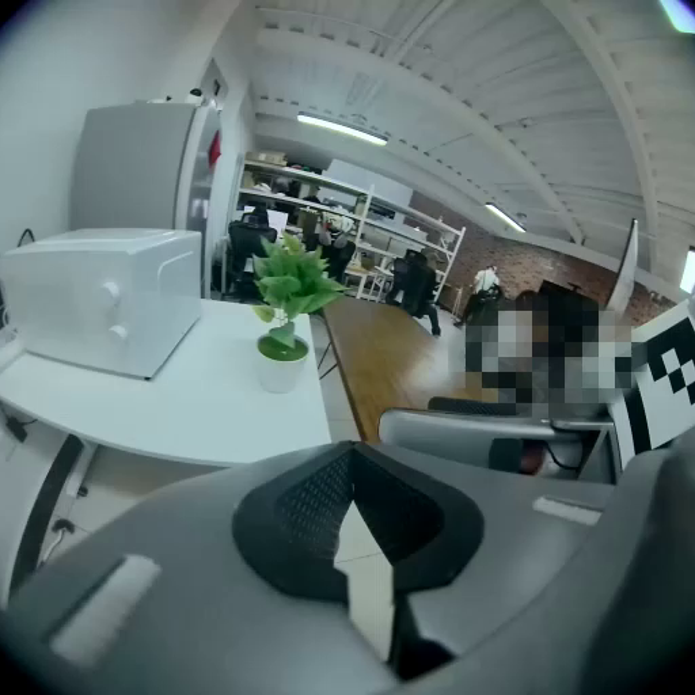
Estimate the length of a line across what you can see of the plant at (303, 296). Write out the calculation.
True span ≈ 13.2 cm
Edge pixels: (262, 296), (338, 296)
Apparent span = 338 - 262 = 76 px
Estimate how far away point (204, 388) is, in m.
0.355
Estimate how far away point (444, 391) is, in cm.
64.3
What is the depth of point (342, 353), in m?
0.664
